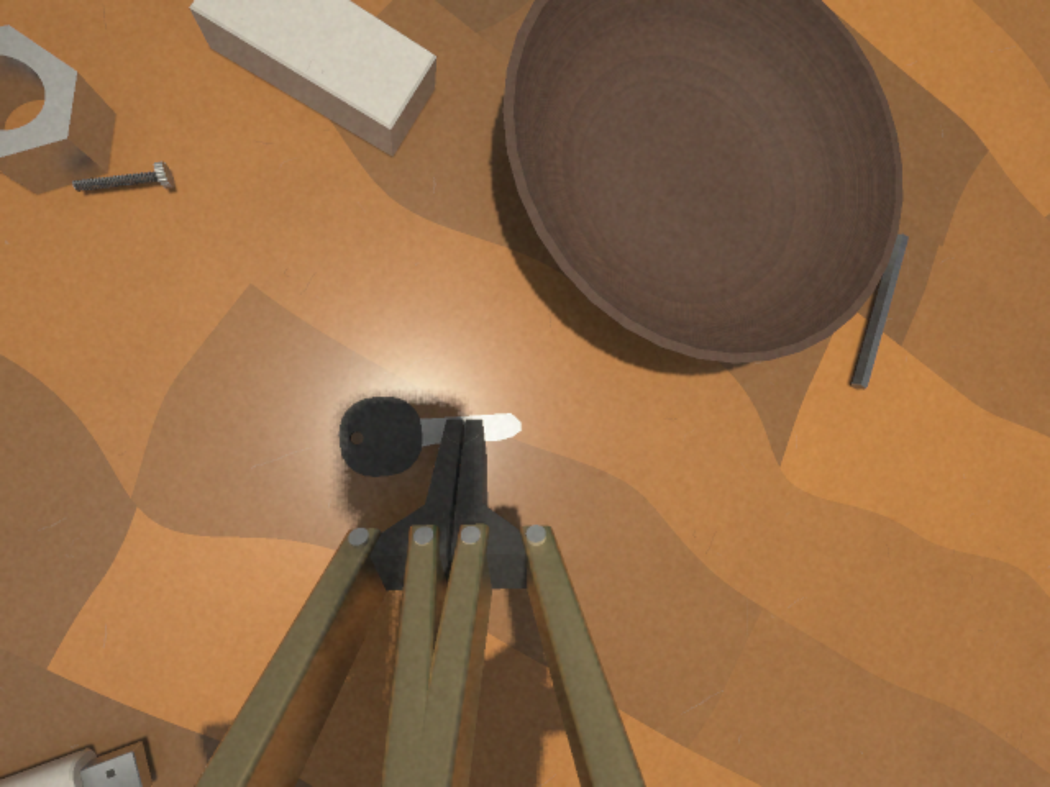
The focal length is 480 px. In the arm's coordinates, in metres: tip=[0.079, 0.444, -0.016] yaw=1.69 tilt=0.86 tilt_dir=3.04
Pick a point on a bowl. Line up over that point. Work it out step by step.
Bowl: pixel (706, 166)
Spot straight below the gripper: (464, 438)
Error right in the picture ≈ 0.092 m
Error up in the picture ≈ 0.100 m
Picture right, in the arm's axes = (cos(yaw), sin(yaw)) = (cos(1.69), sin(1.69)) = (-0.119, 0.993)
Picture up, in the arm's axes = (-sin(yaw), cos(yaw)) = (-0.993, -0.119)
Move = error right · picture right + error up · picture up = 0.092 · (-0.119, 0.993) + 0.100 · (-0.993, -0.119) = (-0.110, 0.079) m
Target = tip + move = (0.079, 0.444) + (-0.110, 0.079) = (-0.031, 0.523) m
Distance to move = √((-0.110)² + 0.079²) = 0.135 m
Lined up before the move (within 0.02 m)? 0.135 ≥ 0.02, so no
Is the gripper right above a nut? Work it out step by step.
Nut: pixel (63, 123)
Spot straight below the gripper: (464, 438)
Error right in the picture ≈ -0.104 m
Error up in the picture ≈ 0.083 m
Picture right, in the arm's axes = (cos(yaw), sin(yaw)) = (cos(1.69), sin(1.69)) = (-0.119, 0.993)
Picture up, in the arm's axes = (-sin(yaw), cos(yaw)) = (-0.993, -0.119)
Move = error right · picture right + error up · picture up = -0.104 · (-0.119, 0.993) + 0.083 · (-0.993, -0.119) = (-0.070, -0.113) m
Target = tip + move = (0.079, 0.444) + (-0.070, -0.113) = (0.009, 0.331) m
Distance to move = √((-0.070)² + (-0.113)²) = 0.133 m
Lined up (within 0.02 m)? 0.133 ≥ 0.02, so no
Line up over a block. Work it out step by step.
Block: pixel (327, 59)
Spot straight below the gripper: (464, 438)
Error right in the picture ≈ -0.040 m
Error up in the picture ≈ 0.112 m
Picture right, in the arm's axes = (cos(yaw), sin(yaw)) = (cos(1.69), sin(1.69)) = (-0.119, 0.993)
Picture up, in the arm's axes = (-sin(yaw), cos(yaw)) = (-0.993, -0.119)
Move = error right · picture right + error up · picture up = -0.040 · (-0.119, 0.993) + 0.112 · (-0.993, -0.119) = (-0.106, -0.053) m
Target = tip + move = (0.079, 0.444) + (-0.106, -0.053) = (-0.027, 0.391) m
Distance to move = √((-0.106)² + (-0.053)²) = 0.119 m
Lined up before the move (within 0.02 m)? 0.119 ≥ 0.02, so no
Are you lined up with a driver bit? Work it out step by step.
Driver bit: pixel (878, 317)
Spot straight below the gripper: (464, 438)
Error right in the picture ≈ 0.165 m
Error up in the picture ≈ 0.045 m
Picture right, in the arm's axes = (cos(yaw), sin(yaw)) = (cos(1.69), sin(1.69)) = (-0.119, 0.993)
Picture up, in the arm's axes = (-sin(yaw), cos(yaw)) = (-0.993, -0.119)
Move = error right · picture right + error up · picture up = 0.165 · (-0.119, 0.993) + 0.045 · (-0.993, -0.119) = (-0.064, 0.158) m
Target = tip + move = (0.079, 0.444) + (-0.064, 0.158) = (0.015, 0.602) m
Distance to move = √((-0.064)² + 0.158²) = 0.170 m
Lined up (within 0.02 m)? 0.170 ≥ 0.02, so no
